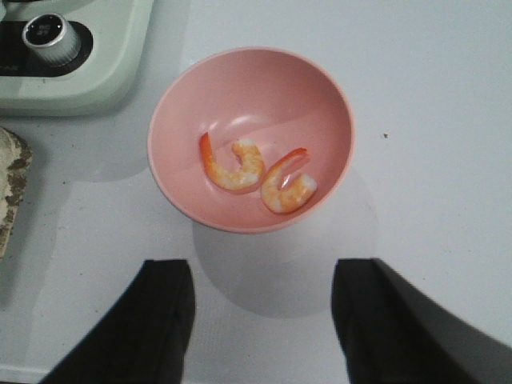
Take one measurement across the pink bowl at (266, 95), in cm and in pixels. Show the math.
Physical span ≈ 13.4 cm
Edges: (148, 140), (353, 140)
Span in the image = 353 − 148 = 205 px
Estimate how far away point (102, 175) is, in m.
0.320
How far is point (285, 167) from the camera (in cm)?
29.7
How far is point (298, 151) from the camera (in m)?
0.299
